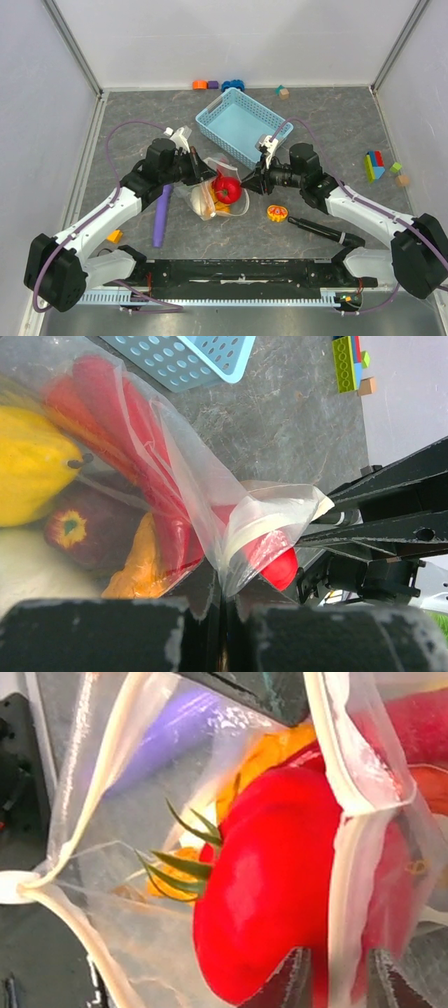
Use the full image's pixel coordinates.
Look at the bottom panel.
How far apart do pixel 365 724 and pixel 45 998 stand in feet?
1.10

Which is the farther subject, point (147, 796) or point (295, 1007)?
point (147, 796)

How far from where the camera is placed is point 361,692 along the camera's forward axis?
0.409 ft

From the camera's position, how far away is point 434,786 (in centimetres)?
17.3

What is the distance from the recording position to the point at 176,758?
1.388 ft

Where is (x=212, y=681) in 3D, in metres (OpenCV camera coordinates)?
(-0.002, -0.044, 0.169)

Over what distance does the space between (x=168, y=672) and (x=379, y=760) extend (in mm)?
84

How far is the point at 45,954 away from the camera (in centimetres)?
41.2

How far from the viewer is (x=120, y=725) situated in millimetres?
193

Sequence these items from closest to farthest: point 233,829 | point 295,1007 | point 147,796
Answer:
point 295,1007 < point 233,829 < point 147,796

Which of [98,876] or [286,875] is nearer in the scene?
[286,875]

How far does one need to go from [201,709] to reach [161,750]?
0.133ft

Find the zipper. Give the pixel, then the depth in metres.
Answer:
(349,858), 0.126 metres

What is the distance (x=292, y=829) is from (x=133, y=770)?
283 millimetres

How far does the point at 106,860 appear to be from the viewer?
424 mm

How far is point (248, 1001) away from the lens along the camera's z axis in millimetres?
102

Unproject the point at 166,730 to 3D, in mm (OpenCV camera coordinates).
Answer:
(-35, -72, 405)

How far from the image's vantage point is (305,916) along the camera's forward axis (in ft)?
0.48
